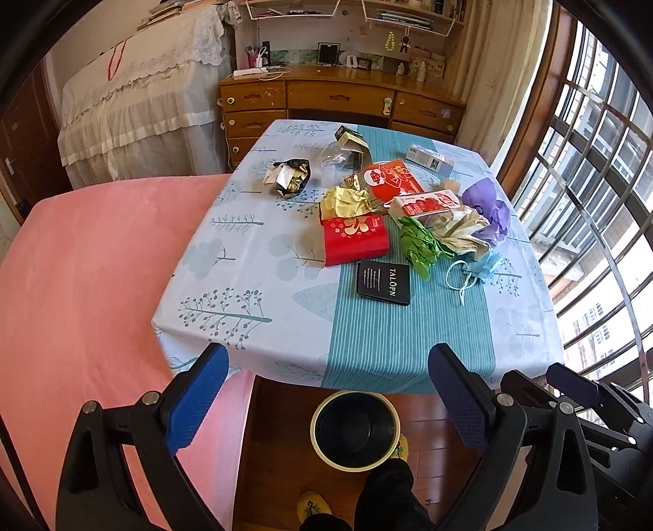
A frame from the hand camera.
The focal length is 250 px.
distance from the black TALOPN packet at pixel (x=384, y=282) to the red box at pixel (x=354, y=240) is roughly 6.9cm
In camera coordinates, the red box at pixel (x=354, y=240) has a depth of 33.9cm.
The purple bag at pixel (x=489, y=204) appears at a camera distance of 39.7cm.
